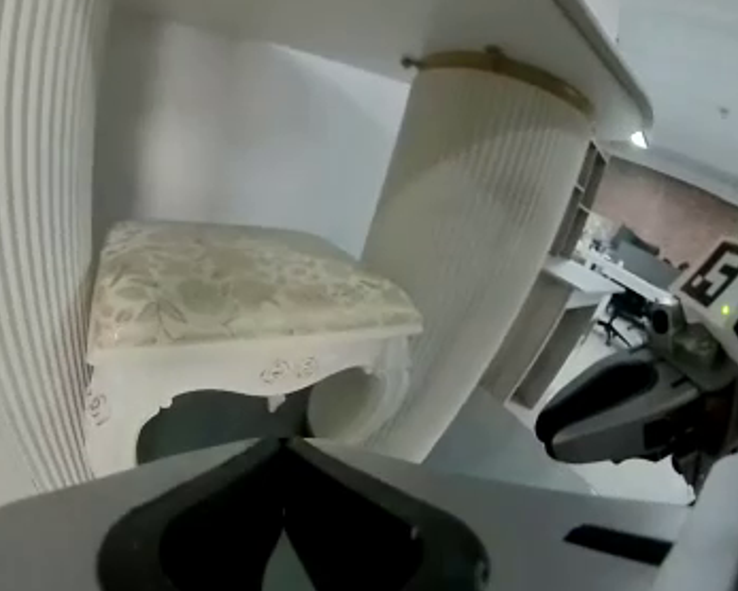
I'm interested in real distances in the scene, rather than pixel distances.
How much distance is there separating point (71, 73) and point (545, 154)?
496 millimetres

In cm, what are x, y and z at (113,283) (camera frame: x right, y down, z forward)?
(-20.0, -0.8, 20.2)

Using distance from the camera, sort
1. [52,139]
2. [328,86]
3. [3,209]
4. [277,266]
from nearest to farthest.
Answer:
[3,209] → [52,139] → [277,266] → [328,86]

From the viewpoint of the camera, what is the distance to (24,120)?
0.099m

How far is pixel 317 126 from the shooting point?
67.3cm

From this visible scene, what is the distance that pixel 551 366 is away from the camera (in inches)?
64.36

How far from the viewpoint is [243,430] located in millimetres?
583

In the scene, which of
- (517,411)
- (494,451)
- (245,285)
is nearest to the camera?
(245,285)

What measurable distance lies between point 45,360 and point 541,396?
1986 mm

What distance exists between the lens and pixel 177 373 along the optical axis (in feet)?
0.737

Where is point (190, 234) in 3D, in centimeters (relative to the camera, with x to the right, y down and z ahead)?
(-20.9, -7.3, 33.6)

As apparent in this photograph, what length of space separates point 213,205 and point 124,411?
50.6cm

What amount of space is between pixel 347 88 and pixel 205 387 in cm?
68.9

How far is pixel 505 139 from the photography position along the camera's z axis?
376 mm

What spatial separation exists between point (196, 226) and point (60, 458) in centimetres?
31.6

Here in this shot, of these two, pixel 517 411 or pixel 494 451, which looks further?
pixel 517 411

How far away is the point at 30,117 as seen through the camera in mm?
104

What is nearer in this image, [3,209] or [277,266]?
[3,209]

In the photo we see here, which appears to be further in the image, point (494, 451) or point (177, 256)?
point (494, 451)

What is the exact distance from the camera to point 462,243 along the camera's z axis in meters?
0.429

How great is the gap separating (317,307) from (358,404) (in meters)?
0.237

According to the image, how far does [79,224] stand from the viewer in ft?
0.648

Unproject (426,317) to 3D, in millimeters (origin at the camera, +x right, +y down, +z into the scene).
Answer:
(82, 32, 467)
